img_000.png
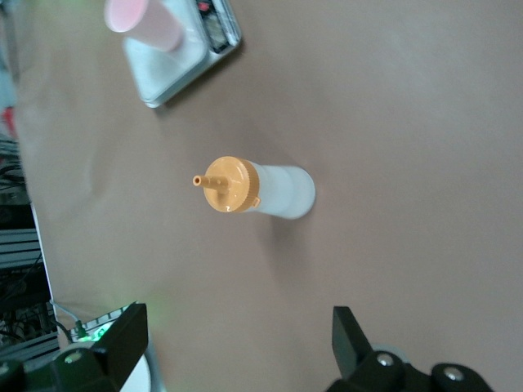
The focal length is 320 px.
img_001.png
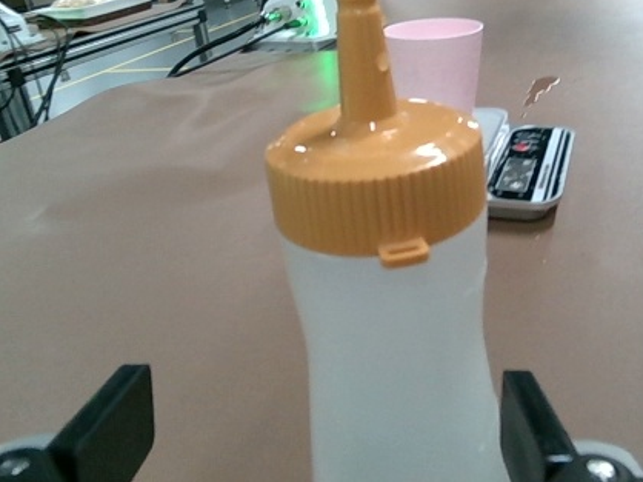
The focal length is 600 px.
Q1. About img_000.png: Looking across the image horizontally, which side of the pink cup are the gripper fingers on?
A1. right

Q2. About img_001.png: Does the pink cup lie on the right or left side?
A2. right

